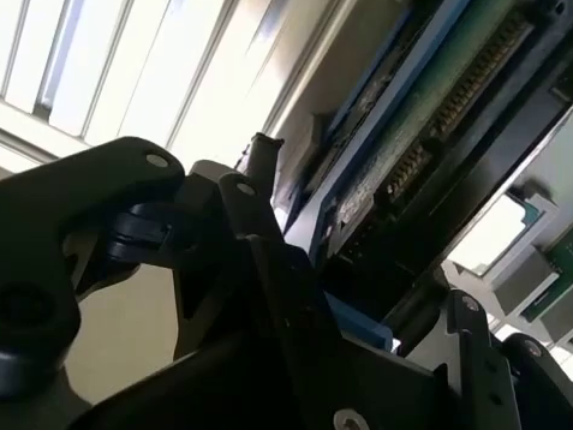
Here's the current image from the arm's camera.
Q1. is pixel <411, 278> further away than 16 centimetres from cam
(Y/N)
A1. N

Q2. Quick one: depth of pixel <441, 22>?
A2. 12.9 centimetres

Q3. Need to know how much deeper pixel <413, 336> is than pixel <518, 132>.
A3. 2.3 centimetres

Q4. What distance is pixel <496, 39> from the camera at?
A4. 10.8 centimetres

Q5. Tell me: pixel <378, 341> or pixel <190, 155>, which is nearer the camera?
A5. Pixel <378, 341>

